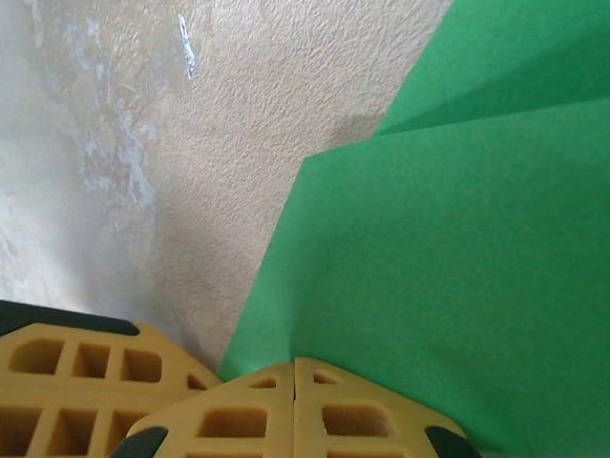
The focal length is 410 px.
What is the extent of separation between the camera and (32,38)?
0.416 ft

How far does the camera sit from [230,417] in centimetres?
7.2

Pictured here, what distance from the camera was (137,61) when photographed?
0.322ft

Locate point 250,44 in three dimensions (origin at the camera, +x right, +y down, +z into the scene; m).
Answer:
(-0.010, -0.034, 0.076)

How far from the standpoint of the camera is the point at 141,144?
0.352 feet

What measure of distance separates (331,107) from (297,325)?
44 millimetres

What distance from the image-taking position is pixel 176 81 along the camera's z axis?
0.092m

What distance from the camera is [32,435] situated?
85 mm

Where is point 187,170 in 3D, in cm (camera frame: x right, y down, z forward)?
(-2.8, -1.4, 9.9)

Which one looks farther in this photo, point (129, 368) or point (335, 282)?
point (129, 368)

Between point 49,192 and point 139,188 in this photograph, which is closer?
point 139,188

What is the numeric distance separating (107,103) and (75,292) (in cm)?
9.3

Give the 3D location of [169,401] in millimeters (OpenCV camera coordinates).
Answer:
(-33, 42, 98)

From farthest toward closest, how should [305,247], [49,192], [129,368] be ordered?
1. [49,192]
2. [129,368]
3. [305,247]

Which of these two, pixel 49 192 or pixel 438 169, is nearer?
pixel 438 169

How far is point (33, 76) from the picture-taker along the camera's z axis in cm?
13.4

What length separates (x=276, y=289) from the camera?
86mm

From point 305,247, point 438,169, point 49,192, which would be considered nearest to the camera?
point 438,169

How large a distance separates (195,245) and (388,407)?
61 millimetres

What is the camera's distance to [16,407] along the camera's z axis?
0.082m

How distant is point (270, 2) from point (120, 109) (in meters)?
0.058

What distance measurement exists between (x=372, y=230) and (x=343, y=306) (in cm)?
1.7
